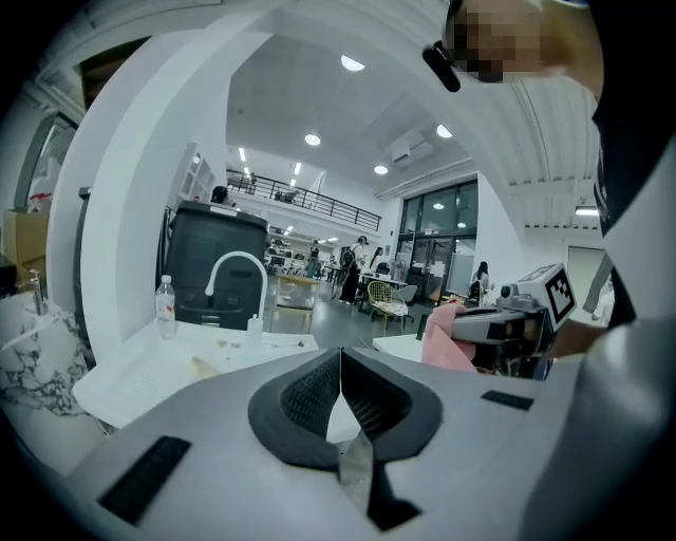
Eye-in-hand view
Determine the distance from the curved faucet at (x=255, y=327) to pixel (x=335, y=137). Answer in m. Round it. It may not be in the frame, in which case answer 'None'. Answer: 6.8
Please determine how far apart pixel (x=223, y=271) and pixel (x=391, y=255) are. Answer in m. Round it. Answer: 8.1
